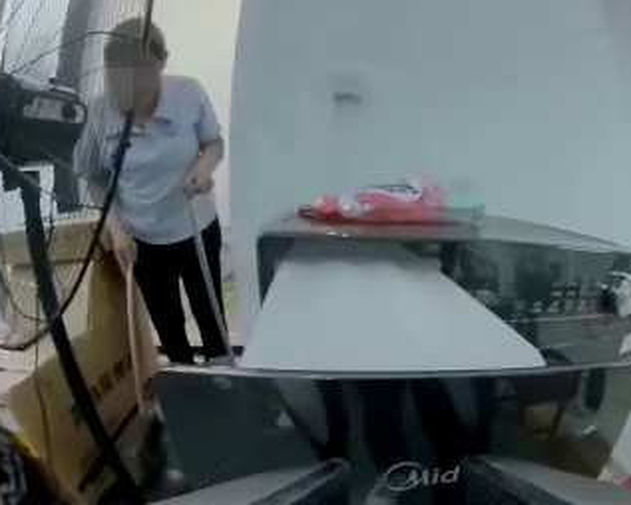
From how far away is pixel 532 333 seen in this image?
0.300 m

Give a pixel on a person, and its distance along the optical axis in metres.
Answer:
(162, 193), 1.000 metres

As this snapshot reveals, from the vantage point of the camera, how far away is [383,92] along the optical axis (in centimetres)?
97.8

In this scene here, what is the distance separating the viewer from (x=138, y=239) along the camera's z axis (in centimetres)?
109.3

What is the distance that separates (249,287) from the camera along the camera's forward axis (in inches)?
44.41

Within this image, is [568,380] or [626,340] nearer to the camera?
[568,380]

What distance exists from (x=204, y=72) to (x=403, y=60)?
2.785ft

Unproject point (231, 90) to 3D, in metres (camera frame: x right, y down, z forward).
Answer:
(-0.288, -0.533, 0.993)

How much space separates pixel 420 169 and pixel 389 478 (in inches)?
41.93

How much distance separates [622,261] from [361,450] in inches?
18.38

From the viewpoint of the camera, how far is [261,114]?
1010mm

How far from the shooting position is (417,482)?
3.29 inches

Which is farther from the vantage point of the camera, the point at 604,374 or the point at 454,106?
the point at 454,106

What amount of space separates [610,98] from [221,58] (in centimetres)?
168.4

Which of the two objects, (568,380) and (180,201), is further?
(180,201)

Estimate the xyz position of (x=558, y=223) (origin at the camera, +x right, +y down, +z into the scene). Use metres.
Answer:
(1.003, -0.169, 1.022)

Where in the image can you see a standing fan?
(52,126)

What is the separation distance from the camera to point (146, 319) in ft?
4.144

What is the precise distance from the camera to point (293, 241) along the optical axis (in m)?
0.310
